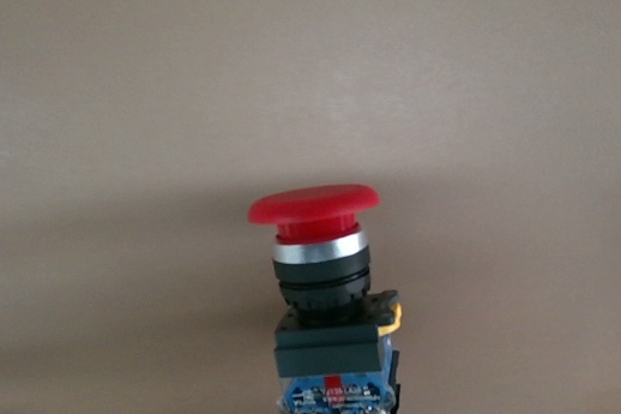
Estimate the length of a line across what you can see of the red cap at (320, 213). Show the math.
Real span ≈ 4.0 cm
Opposite edges: (257, 223), (376, 205)
Span in pixels = √((376 - 257)² + (223 - 205)²) = 120 px
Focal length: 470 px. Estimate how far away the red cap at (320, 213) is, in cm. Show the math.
Depth = focal length × real span / span in pixels = 470 × 4.0 / 120 = 15.7 cm
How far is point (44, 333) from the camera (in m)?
0.36
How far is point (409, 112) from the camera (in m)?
0.34
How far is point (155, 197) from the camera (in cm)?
34.0
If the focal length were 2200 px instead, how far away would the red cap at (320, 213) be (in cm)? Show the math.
Depth = focal length × real span / span in pixels = 2200 × 4.0 / 120 = 73.3 cm
